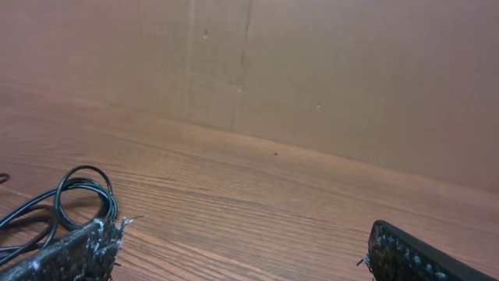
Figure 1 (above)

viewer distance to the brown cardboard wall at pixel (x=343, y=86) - 561 millimetres.
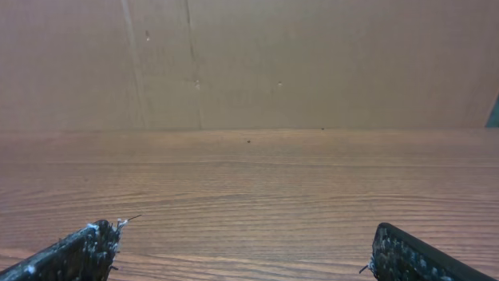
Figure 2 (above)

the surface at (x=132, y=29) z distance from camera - 568 millimetres.
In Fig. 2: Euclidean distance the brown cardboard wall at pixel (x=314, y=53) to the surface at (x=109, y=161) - 485 millimetres.
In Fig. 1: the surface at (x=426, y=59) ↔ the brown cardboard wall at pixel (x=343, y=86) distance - 165 millimetres.
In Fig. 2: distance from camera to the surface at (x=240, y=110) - 625 millimetres.
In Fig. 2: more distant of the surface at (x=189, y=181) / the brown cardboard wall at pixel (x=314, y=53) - The brown cardboard wall at pixel (x=314, y=53).
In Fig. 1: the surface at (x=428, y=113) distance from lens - 539 millimetres.
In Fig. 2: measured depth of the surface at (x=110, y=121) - 666 millimetres.
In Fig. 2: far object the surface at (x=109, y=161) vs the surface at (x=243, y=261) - The surface at (x=109, y=161).
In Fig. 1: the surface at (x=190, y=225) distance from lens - 346 millimetres.
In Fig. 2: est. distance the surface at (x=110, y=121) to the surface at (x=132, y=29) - 243 millimetres.
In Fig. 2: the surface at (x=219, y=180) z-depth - 450 millimetres.
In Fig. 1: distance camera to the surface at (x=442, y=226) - 418 millimetres.
